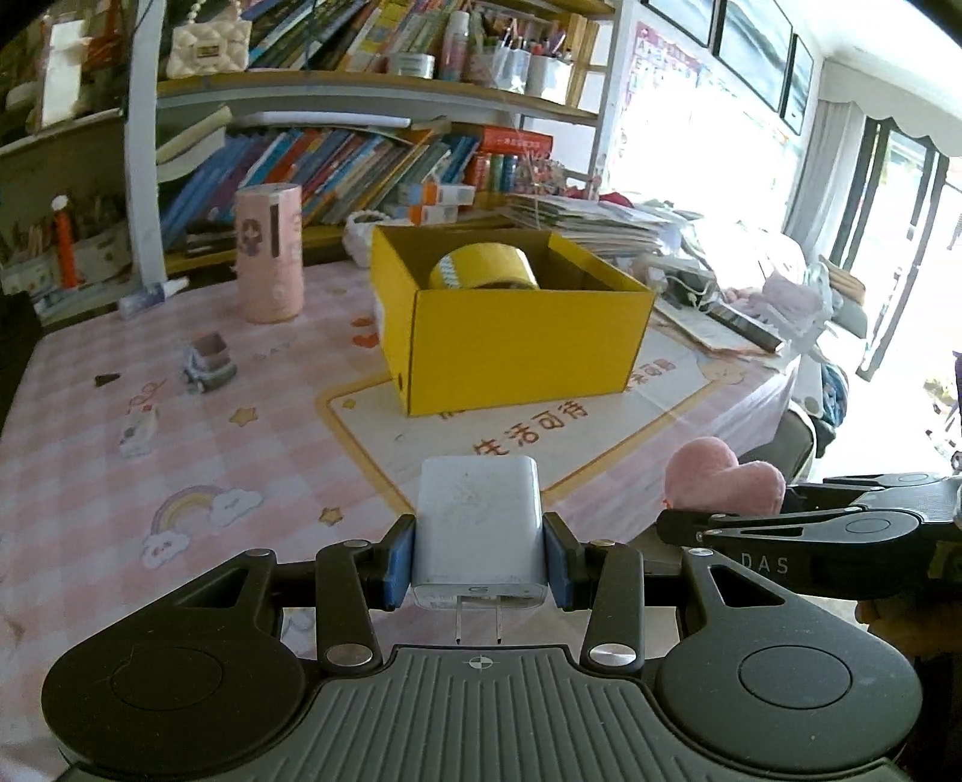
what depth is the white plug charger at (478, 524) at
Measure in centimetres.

approximately 13.0 cm

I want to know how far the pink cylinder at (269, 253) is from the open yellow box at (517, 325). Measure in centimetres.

approximately 30.6 cm

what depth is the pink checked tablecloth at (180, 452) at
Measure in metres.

approximately 0.311 m

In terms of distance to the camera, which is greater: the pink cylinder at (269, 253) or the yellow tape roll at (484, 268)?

the pink cylinder

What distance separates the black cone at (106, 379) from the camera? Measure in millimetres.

approximately 363 mm

